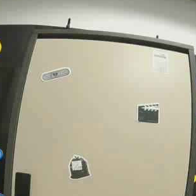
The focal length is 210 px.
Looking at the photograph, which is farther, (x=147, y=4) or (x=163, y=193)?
(x=147, y=4)

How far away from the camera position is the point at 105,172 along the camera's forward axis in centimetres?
36.0

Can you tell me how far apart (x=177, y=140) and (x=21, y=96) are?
33.2cm

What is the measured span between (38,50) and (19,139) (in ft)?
0.753

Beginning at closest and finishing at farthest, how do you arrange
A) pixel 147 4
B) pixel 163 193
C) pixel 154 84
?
pixel 163 193, pixel 154 84, pixel 147 4

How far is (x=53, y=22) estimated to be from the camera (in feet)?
3.633

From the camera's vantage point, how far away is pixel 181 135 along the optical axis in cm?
39.0

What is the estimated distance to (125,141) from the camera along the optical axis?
1.250 feet

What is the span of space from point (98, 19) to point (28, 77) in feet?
2.985

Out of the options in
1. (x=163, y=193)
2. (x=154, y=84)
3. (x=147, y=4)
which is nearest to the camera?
(x=163, y=193)

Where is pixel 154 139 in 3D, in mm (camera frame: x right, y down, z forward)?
(110, 88, 385)

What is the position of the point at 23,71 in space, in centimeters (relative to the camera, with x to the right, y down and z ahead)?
(-15.7, -7.1, 43.0)

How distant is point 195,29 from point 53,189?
58.51 inches

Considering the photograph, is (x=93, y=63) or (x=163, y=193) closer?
(x=163, y=193)

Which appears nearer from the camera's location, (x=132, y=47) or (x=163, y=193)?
(x=163, y=193)

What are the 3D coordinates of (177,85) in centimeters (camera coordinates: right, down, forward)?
(16.9, -3.6, 42.9)

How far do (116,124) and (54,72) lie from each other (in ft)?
0.575

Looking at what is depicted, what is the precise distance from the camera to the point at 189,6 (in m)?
1.447

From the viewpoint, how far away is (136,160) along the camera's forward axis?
1.213ft

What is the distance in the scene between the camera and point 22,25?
1.041 metres

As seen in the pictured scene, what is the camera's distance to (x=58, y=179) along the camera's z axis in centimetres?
35.3

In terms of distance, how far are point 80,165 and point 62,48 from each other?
0.288 meters

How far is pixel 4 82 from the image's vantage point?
89.0cm
